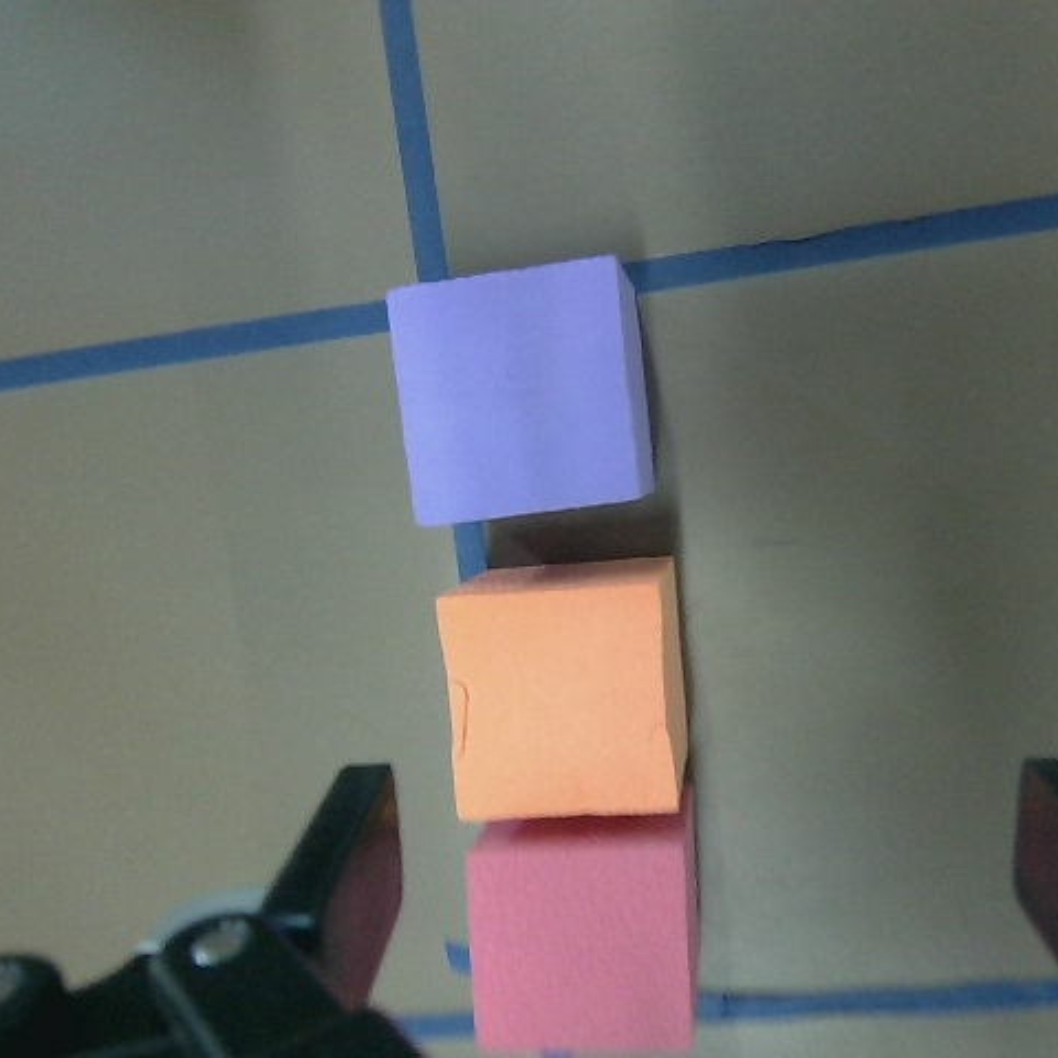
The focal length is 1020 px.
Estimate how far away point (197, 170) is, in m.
0.32
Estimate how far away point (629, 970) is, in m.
0.28
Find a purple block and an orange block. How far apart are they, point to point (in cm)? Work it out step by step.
Purple block: pixel (519, 364), depth ≈ 26.8 cm
Orange block: pixel (563, 662), depth ≈ 27.3 cm
Offset across the image ≈ 8.0 cm
Depth offset = 27.3 − 26.8 = 0.5 cm
Total distance = √(offset across the image² + depth offset²) = √(8.0² + 0.5²) = 8.0 cm
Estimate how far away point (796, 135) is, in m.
0.30
